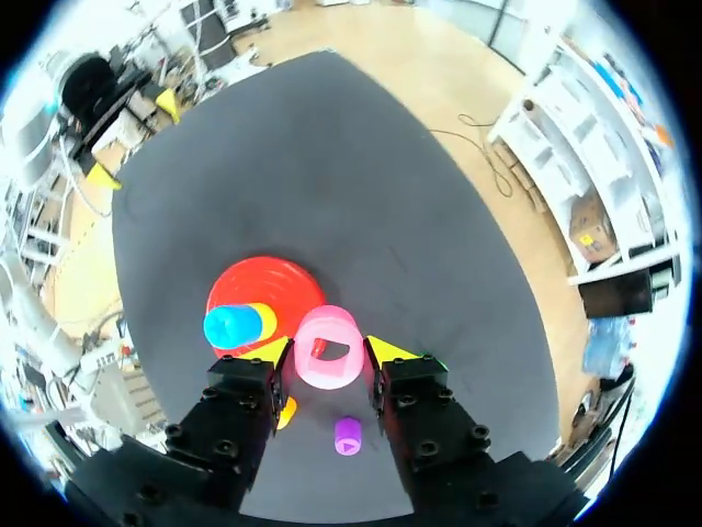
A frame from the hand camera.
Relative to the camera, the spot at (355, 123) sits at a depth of 35.2cm.
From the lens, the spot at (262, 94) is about 38.2cm away.
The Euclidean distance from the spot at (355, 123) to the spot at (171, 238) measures 37.5cm.
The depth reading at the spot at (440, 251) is 30.3cm.
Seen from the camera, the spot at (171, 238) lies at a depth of 32.6cm.
